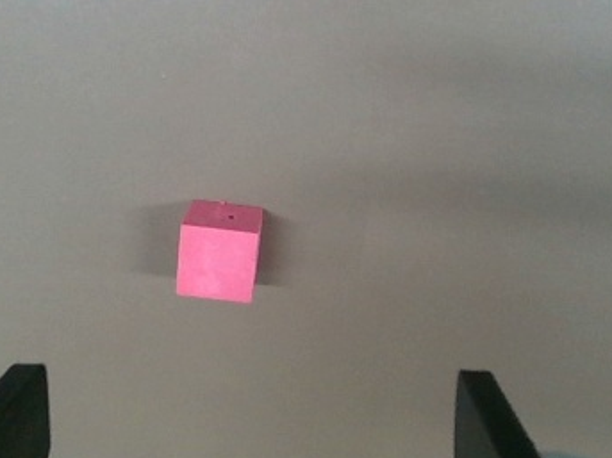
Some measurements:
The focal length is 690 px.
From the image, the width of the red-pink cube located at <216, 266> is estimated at 61 millimeters.
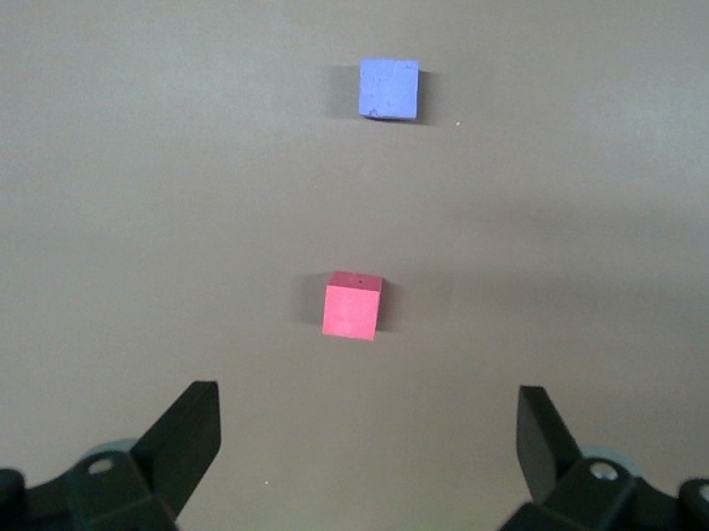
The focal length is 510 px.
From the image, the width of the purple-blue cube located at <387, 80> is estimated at 59 millimeters.
